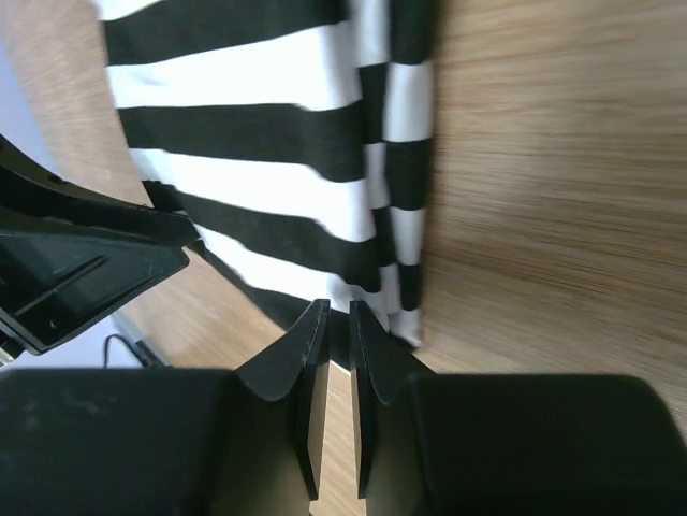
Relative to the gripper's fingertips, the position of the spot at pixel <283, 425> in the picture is lower.
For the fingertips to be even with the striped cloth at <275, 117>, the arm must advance 4.1 cm.
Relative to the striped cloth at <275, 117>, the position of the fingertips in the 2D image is lower.
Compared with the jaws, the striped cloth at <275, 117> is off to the left.
